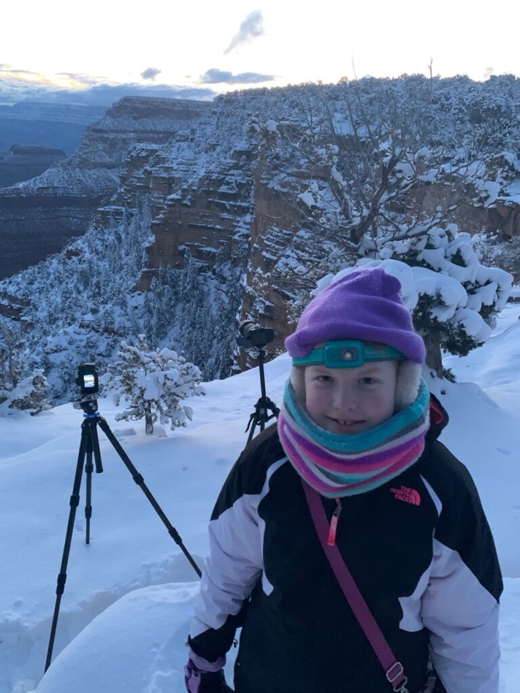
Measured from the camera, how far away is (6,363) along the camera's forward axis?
10203mm

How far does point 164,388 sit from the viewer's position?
5668mm

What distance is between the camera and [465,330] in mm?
5617

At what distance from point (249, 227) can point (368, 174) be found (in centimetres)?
3406

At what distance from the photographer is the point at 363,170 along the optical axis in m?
9.70

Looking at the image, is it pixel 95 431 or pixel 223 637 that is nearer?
pixel 223 637

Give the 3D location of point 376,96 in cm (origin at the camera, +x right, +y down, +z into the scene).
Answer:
(221, -474, 969)

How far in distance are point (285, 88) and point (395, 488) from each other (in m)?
46.9

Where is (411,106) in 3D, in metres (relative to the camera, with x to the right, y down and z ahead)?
(3.21, -5.09, 10.86)

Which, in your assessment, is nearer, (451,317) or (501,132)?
(451,317)

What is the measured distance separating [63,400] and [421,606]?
33.4m

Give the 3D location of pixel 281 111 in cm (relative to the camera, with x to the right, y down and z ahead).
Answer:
(149, -1649, 3588)

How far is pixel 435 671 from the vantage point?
1.30 meters

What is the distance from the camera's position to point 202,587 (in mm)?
1501

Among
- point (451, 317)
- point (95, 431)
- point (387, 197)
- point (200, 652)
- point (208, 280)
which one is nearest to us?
point (200, 652)

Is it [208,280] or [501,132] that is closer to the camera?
[501,132]

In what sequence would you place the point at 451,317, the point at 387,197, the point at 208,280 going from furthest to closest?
the point at 208,280 → the point at 387,197 → the point at 451,317

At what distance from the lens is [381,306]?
1.23m

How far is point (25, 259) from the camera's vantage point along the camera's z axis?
257 ft

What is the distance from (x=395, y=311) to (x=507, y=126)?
80.1 ft

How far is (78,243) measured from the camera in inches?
2290

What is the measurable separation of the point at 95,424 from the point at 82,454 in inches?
6.8

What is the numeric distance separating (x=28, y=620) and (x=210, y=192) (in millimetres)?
41936
